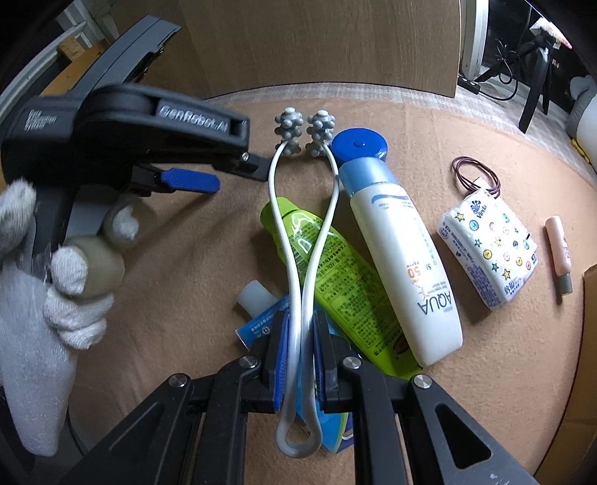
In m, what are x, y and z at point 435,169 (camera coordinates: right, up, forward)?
(0.120, 0.079, 0.166)

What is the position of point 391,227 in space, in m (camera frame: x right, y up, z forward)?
(0.054, 0.019, 0.128)

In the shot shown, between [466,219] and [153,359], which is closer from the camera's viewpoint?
[466,219]

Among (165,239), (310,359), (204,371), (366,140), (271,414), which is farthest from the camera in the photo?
(165,239)

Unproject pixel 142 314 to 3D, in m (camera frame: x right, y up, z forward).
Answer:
(-0.152, -0.053, 0.182)

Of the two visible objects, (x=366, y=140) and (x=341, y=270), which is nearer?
(x=341, y=270)

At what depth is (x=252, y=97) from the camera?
0.271 m

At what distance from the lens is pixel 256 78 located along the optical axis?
0.264 metres

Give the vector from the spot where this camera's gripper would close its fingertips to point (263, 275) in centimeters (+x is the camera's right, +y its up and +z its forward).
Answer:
(-2.7, 2.4, 3.8)

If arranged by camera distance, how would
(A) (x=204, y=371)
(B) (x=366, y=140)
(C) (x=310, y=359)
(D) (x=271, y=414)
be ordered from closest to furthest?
1. (C) (x=310, y=359)
2. (D) (x=271, y=414)
3. (A) (x=204, y=371)
4. (B) (x=366, y=140)

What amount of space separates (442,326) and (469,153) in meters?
0.176

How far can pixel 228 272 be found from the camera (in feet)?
0.573

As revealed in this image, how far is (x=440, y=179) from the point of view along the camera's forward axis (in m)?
0.162

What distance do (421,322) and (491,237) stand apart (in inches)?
2.97

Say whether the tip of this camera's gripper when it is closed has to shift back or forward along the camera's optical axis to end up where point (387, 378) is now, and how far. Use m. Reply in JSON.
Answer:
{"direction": "back", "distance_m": 0.057}

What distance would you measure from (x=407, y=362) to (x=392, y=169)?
0.151 m

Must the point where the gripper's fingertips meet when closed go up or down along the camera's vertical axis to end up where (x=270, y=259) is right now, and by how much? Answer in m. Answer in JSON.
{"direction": "up", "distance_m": 0.036}

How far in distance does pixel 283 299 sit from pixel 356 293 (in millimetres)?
47

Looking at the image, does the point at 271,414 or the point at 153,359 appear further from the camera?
the point at 153,359

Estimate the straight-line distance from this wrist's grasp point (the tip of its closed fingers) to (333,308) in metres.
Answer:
0.021

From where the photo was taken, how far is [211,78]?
270 millimetres

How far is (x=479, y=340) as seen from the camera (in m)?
0.115

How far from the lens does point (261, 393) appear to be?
0.067 metres

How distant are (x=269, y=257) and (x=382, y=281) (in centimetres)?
8.3

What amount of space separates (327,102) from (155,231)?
9.63 inches

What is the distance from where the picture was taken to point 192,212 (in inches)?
8.18

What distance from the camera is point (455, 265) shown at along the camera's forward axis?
0.449ft
